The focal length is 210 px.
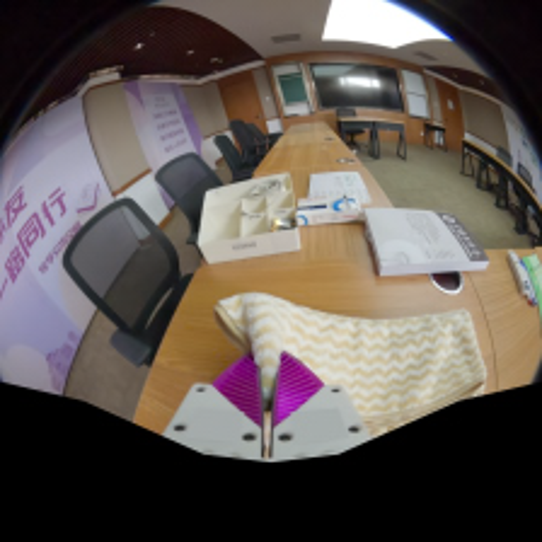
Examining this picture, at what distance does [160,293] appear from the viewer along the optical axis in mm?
895

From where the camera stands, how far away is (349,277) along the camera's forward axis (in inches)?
14.07

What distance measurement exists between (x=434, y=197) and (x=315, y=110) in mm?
3775

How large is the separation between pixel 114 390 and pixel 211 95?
6.005 m

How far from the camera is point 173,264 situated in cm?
94.1

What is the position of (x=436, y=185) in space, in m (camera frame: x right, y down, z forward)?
(2.312, -1.190, 2.067)

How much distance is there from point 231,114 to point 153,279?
540.0 centimetres

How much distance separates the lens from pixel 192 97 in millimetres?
3218

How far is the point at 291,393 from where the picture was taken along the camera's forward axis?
8.8cm

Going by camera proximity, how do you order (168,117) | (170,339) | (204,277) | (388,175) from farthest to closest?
(168,117), (388,175), (204,277), (170,339)

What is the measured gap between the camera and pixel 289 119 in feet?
13.976

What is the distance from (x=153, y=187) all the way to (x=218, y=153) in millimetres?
2815

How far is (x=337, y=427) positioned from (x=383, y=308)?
27.7 centimetres

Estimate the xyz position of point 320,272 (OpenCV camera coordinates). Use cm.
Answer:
(9.0, 0.3, 38.1)

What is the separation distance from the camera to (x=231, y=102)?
13.404 ft

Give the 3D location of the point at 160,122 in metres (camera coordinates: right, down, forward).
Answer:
(-1.832, -2.458, 2.474)

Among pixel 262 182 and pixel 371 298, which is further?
pixel 262 182

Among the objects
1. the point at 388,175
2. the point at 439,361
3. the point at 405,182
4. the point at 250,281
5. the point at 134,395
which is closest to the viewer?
the point at 439,361

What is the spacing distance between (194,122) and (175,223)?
2566mm

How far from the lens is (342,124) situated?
279.4 centimetres

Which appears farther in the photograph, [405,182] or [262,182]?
[405,182]

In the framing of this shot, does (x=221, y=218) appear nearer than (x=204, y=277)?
No

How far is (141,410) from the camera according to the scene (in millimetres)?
233
